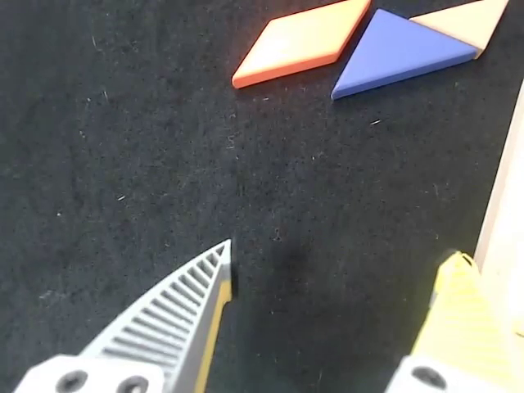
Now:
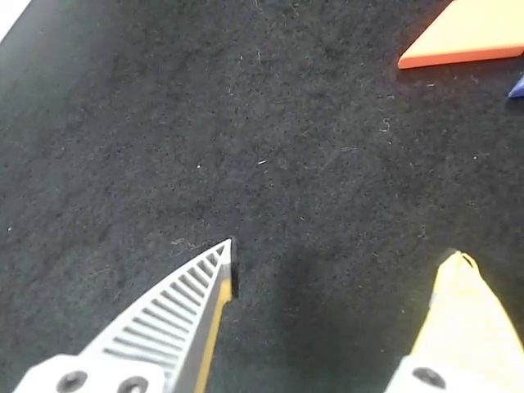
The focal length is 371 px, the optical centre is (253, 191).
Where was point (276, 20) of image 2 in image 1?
[117, 59]
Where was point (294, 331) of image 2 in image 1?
hidden
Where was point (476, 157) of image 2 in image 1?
[313, 157]
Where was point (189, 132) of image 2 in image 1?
[44, 181]
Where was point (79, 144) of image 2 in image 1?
out of view
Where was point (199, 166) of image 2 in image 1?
[59, 214]
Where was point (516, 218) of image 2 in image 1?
[355, 205]
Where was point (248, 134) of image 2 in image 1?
[104, 173]
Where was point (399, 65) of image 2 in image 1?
[235, 85]
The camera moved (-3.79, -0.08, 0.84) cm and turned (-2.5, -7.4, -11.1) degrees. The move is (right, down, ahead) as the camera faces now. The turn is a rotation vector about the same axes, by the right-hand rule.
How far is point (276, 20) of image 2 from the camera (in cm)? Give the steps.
Match in image 1: (117, 59)
Lens distortion: small
Without the rotation = (117, 59) rotated by (2.5, 7.4, 11.1) degrees = (196, 26)
Parallax in x = 196 − 276 = -80 px
Pixels from centre = 196 − 253 = -57 px
Depth = (focal length × move right − pixels from centre × move ahead) ÷ parallax = (371 × (-3.79) − (-57) × 0.84) ÷ (-80) = (-1406.09 − (-47.88)) ÷ (-80) = -1358.21 ÷ (-80) = 17.0 cm
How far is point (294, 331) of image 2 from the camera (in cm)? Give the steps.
Match in image 1: hidden, so can't triangulate
Depth by eye ≈ 14.0 cm
